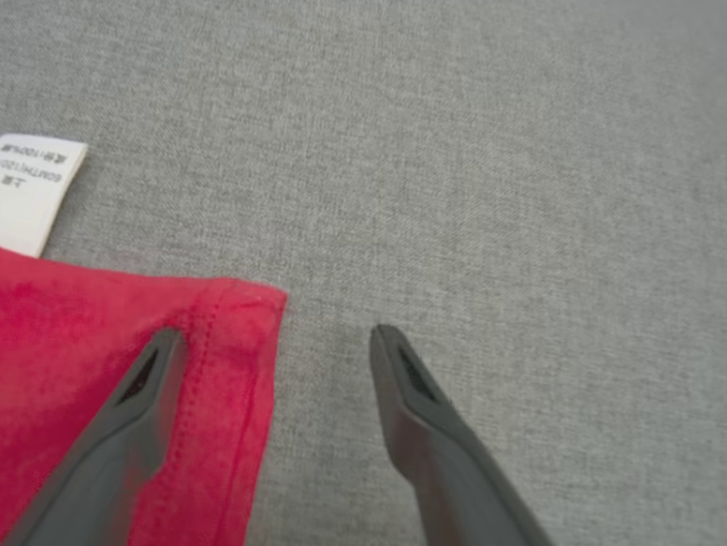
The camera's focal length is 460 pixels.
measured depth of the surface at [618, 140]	18 cm
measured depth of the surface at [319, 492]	10 cm
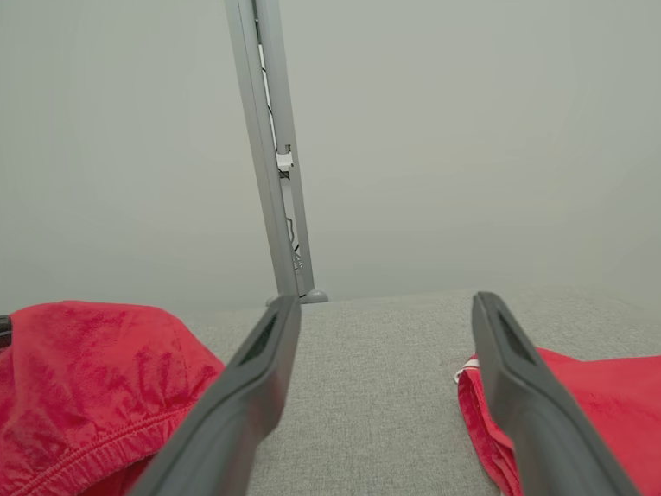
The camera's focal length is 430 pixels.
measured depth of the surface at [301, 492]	25 cm
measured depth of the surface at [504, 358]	8 cm
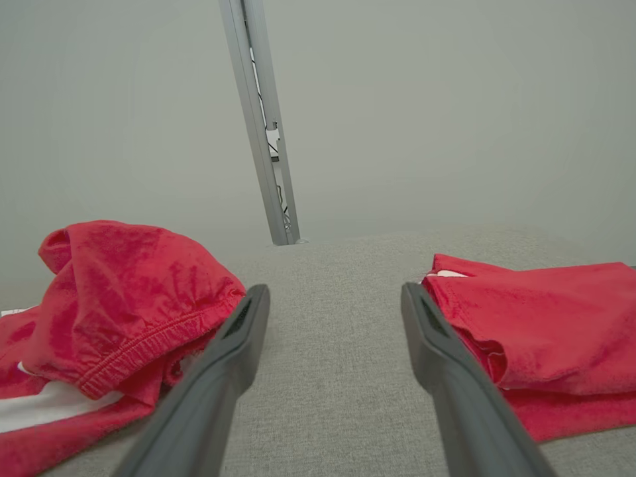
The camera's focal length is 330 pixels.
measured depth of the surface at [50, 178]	70 cm
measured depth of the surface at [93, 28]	59 cm
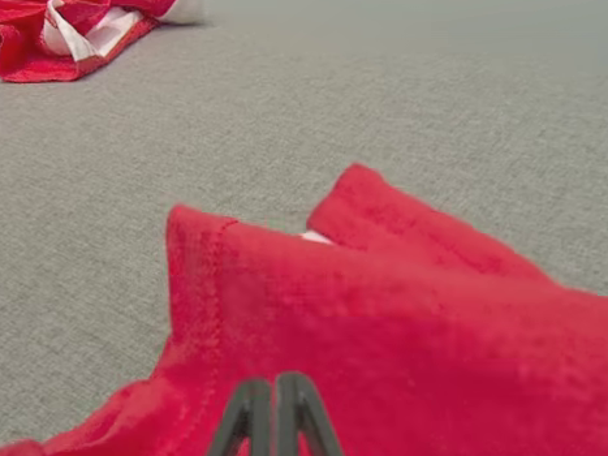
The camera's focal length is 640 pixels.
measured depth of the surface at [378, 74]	34 cm
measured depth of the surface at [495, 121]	29 cm
